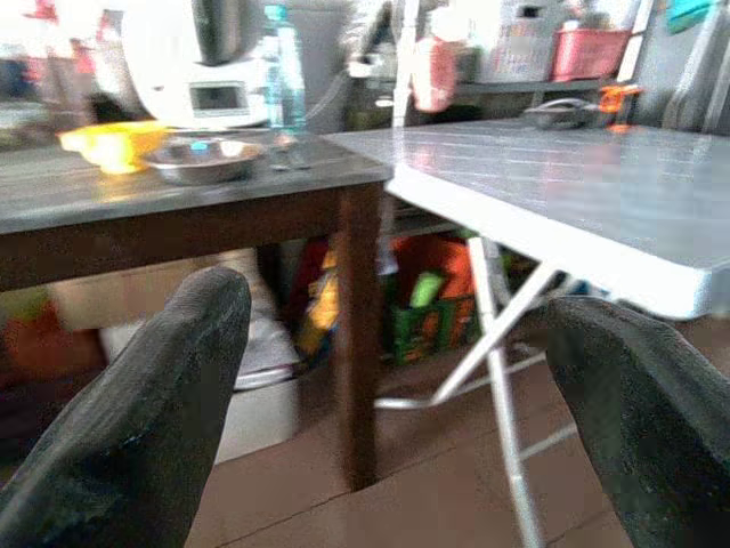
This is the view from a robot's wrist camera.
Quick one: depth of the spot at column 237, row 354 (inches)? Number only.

3.7

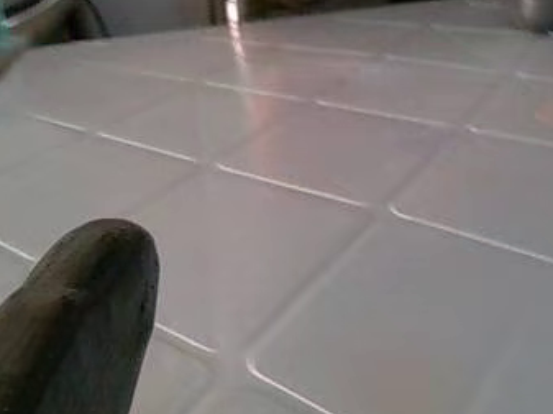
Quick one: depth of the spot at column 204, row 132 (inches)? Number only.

15.7

